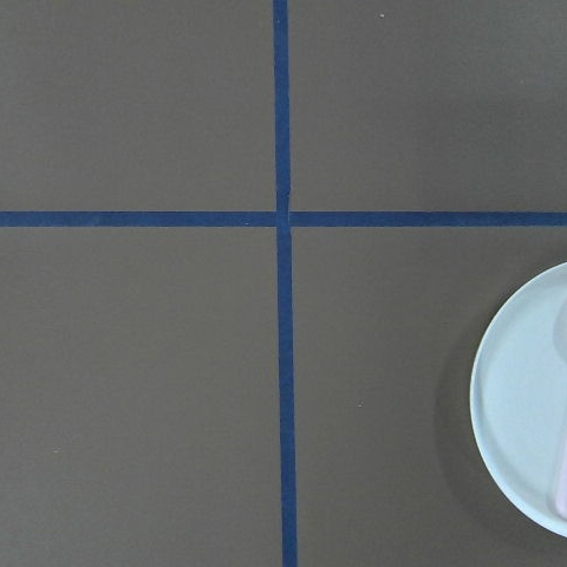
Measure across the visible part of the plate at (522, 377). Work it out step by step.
Actual span ~ 16.7 cm
Edge pixels: (554, 267), (554, 532)
Apparent span = 532 - 267 = 265 px
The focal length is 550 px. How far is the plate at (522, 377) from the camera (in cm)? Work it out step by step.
Depth = focal length * actual span / apparent span = 550 * 16.7 / 265 = 34.7 cm
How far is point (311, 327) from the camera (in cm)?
34.8
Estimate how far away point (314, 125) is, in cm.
34.6
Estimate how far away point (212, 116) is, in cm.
34.7
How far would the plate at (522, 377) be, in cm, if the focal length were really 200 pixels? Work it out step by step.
Depth = focal length * actual span / apparent span = 200 * 16.7 / 265 = 12.6 cm
